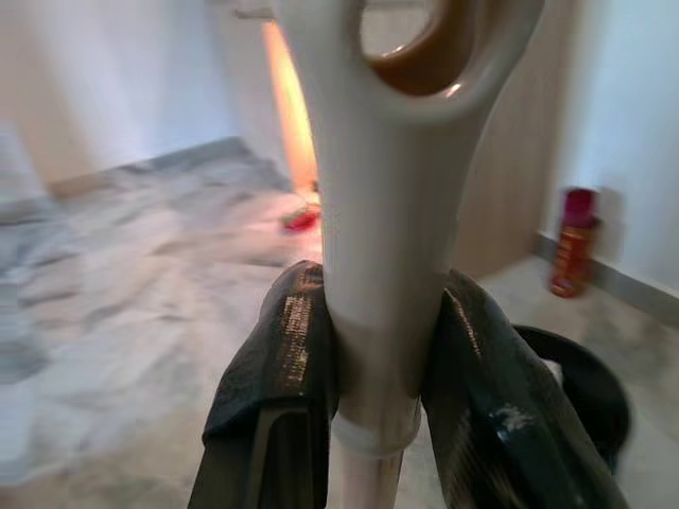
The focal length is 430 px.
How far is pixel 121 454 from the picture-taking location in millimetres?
937

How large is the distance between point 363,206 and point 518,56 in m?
0.035

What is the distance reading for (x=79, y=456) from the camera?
94.4 cm

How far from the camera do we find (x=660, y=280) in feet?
3.391

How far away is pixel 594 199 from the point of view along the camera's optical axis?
3.432ft

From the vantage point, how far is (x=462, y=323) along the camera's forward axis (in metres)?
0.070

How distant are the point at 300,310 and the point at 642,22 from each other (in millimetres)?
1163

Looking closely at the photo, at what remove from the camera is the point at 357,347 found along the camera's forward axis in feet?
0.243

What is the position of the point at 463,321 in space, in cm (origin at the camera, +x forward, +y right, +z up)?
(7.0, 2.0, -1.1)

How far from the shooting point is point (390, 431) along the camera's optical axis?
3.65 inches

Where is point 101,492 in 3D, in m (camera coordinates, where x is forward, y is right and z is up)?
(0.880, -0.489, -0.486)

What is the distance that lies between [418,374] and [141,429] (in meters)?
1.077

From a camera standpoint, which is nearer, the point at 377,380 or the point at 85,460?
the point at 377,380

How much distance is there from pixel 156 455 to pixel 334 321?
1.030 meters

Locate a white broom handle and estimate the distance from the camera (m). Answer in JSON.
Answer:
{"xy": [387, 213], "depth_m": 0.058}

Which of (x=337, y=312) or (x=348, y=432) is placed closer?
(x=337, y=312)

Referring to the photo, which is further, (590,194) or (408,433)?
(590,194)

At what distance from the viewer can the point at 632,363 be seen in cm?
96.5
